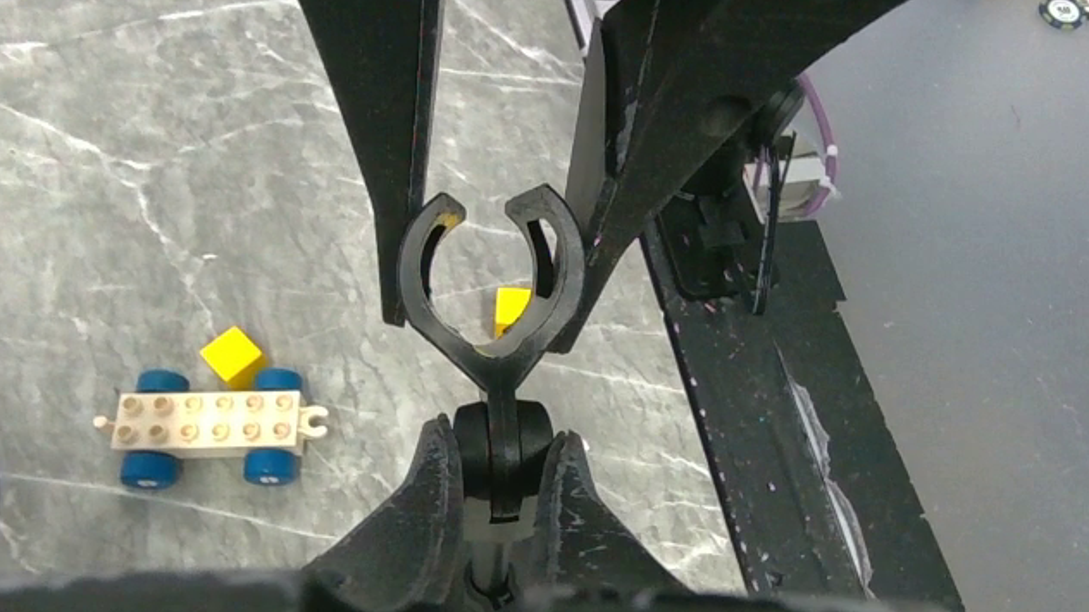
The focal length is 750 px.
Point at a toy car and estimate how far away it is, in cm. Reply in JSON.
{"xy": [173, 426], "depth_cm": 39.5}
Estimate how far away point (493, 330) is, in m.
0.470
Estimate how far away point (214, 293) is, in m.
0.463
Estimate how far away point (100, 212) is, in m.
0.480
